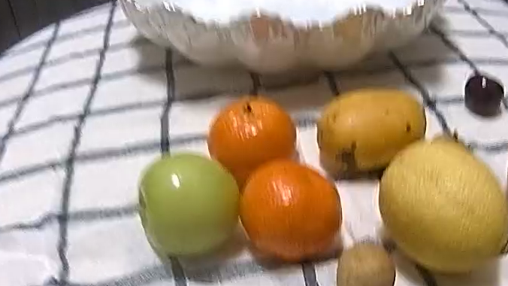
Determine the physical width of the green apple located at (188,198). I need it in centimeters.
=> 4.3 centimeters
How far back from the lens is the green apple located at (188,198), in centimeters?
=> 19.5 centimeters
